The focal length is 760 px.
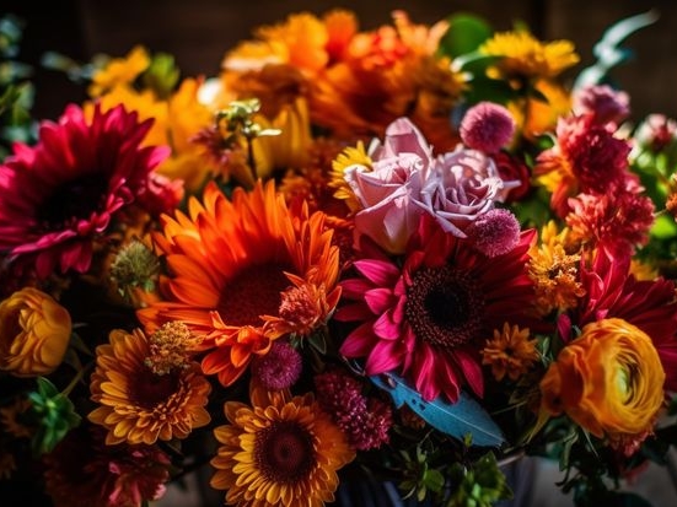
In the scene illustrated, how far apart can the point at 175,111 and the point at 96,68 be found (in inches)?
7.6

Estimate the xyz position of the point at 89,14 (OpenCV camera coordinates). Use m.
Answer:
(-0.34, -0.32, 1.02)

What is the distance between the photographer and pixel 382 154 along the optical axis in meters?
0.56

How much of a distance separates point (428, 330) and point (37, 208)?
34 cm

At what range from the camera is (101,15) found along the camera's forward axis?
1.03 m

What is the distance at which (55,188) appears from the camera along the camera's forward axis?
0.63 meters

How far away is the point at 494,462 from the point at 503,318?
0.10 m

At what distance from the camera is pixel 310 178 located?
0.60 meters

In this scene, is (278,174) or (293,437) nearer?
(293,437)

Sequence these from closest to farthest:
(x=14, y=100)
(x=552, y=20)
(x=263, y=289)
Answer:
(x=263, y=289), (x=14, y=100), (x=552, y=20)

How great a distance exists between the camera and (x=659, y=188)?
0.64 m

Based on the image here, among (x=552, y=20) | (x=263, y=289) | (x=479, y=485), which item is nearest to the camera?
(x=479, y=485)

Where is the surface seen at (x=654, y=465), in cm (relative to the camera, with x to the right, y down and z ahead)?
(33, 22, 78)

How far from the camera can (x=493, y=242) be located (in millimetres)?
480

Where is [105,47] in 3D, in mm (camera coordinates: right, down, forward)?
(-323, -285, 1047)

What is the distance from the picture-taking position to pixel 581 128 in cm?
55

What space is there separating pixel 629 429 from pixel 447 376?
114mm

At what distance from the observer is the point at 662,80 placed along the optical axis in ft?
3.69

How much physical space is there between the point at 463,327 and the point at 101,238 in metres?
0.28

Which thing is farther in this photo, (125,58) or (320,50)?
(125,58)

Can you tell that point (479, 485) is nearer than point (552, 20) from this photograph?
Yes

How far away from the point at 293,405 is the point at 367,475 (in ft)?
0.29

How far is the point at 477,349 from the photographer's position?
509 mm
